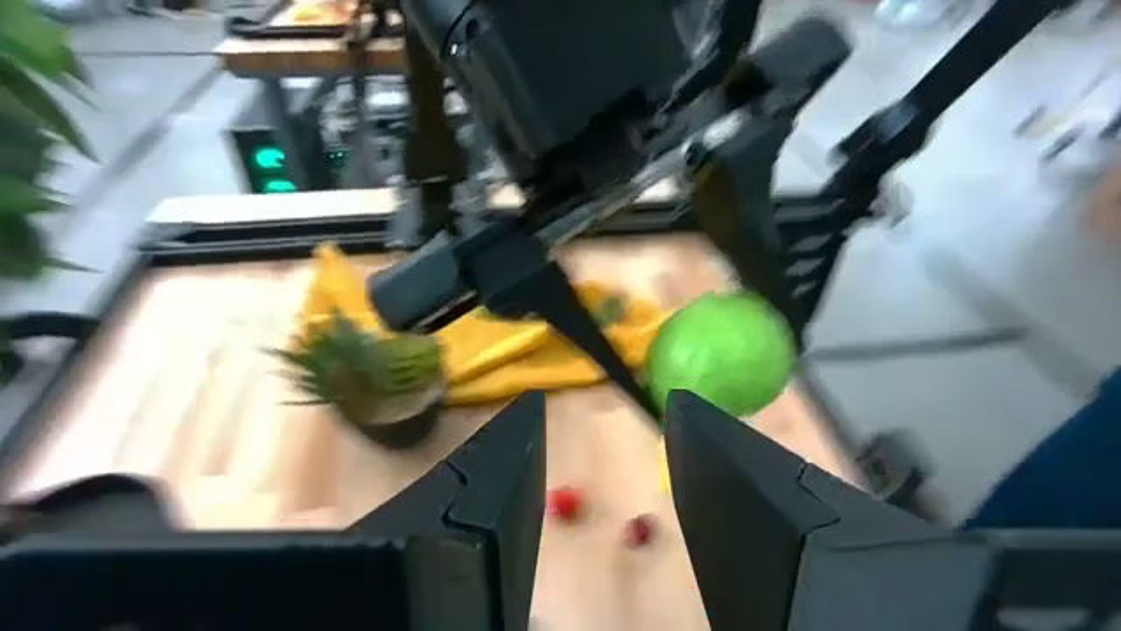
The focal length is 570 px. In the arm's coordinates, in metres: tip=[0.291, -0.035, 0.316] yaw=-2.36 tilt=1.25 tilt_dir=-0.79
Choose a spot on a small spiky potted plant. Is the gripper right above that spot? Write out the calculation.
Small spiky potted plant: at (366, 367)
Spot straight below the gripper: below the picture
Offset right in the picture ≈ -0.174 m
Offset up in the picture ≈ 0.269 m
Picture right, in the arm's axes = (cos(yaw), sin(yaw)) = (cos(-2.36), sin(-2.36)) = (-0.710, -0.704)
Picture up, in the arm's axes = (-sin(yaw), cos(yaw)) = (0.704, -0.710)
Move = offset right · picture right + offset up · picture up = -0.174 · (-0.710, -0.704) + 0.269 · (0.704, -0.710) = (0.313, -0.068) m
Goal = tip + move = (0.291, -0.035) + (0.313, -0.068) = (0.604, -0.103) m
Distance to move = √(0.313² + (-0.068)²) = 0.320 m
Lined up (within 0.02 m)? 0.320 ≥ 0.02, so no
